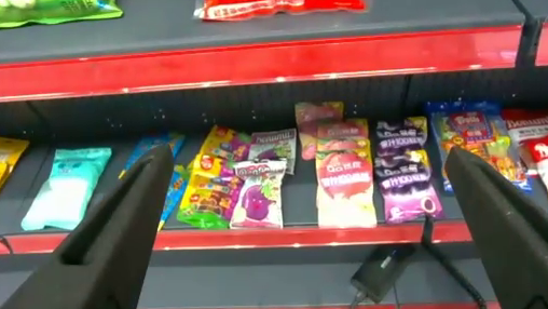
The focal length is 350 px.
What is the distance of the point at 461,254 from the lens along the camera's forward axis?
1.00 m

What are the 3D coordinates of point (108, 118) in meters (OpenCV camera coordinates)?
(-0.410, -0.088, 0.893)

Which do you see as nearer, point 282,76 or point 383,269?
point 282,76

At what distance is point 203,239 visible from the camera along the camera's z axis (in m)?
0.71

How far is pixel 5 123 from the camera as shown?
92.4 cm

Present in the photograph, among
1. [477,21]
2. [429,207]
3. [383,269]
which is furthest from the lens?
[383,269]

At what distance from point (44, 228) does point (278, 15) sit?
691 mm

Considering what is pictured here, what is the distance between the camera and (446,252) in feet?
3.32

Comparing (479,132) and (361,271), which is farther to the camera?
(361,271)

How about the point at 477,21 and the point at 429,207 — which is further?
the point at 429,207

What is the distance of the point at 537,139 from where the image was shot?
705 mm

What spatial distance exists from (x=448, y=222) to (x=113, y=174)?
724 millimetres

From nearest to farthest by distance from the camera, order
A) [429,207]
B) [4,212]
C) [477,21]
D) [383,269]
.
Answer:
[477,21] → [429,207] → [4,212] → [383,269]

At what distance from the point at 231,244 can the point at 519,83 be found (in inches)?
28.46

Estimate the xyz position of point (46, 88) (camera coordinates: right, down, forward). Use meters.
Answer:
(-0.254, -0.074, 0.406)

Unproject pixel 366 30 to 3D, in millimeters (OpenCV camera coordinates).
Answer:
(92, -122, 354)

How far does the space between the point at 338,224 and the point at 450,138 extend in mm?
302

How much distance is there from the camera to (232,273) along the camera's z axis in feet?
3.33

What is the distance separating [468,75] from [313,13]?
1.757ft

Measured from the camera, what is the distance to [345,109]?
83.3 centimetres

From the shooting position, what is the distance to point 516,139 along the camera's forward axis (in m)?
0.73

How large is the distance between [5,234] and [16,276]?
0.44 meters

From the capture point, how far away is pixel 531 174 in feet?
2.24
